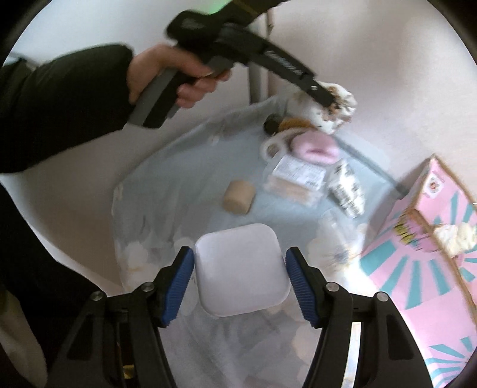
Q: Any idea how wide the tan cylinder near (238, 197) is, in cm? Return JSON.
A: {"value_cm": 3.2}
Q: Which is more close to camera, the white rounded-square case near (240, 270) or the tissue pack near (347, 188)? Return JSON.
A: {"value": "white rounded-square case"}
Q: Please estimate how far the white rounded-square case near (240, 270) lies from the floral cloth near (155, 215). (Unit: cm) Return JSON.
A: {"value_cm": 14.0}
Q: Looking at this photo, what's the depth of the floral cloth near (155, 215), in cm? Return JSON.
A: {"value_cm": 20.2}
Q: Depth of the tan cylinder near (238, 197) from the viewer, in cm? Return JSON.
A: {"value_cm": 19.1}
